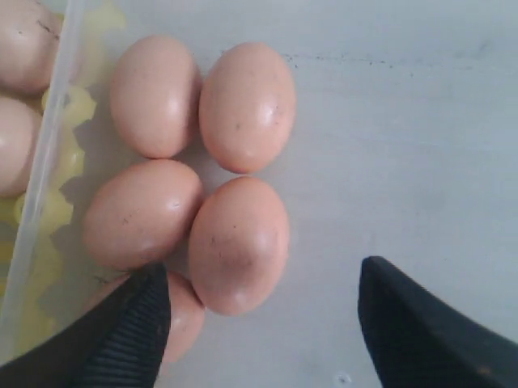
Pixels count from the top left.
Relative to my fingertips, how far to the side is the brown egg @ (239, 232), in millimetres? A rough figure will do. -> Left 8 mm
How far away from the viewer does the brown egg @ (239, 232) sit, in millimetres? A rough figure will do. -> Around 156 mm
